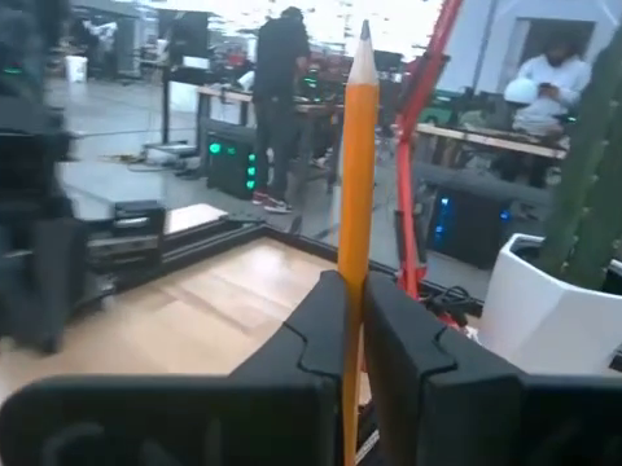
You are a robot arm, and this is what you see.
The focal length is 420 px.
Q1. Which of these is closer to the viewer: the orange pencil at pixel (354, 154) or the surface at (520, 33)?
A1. The orange pencil at pixel (354, 154).

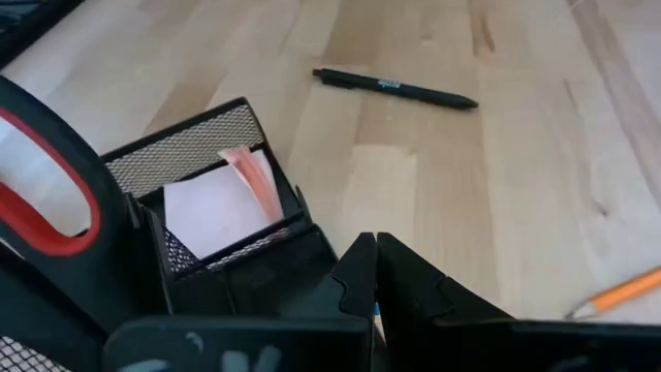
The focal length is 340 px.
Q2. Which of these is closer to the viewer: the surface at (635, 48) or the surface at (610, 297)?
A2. The surface at (610, 297).

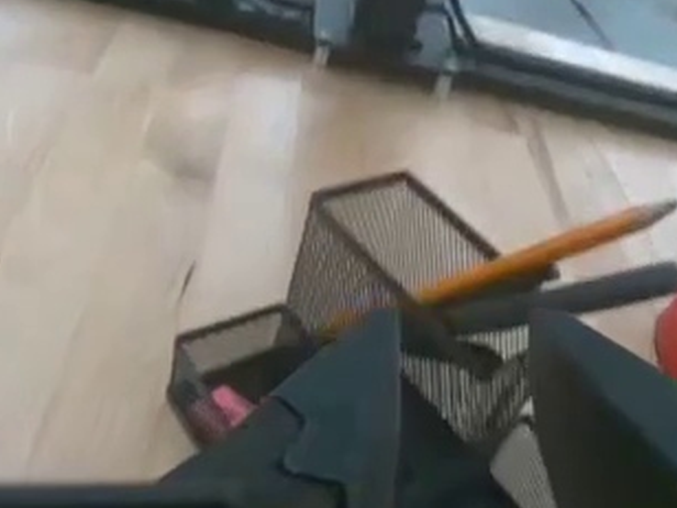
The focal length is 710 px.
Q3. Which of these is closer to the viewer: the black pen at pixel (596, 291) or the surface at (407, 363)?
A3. The black pen at pixel (596, 291).

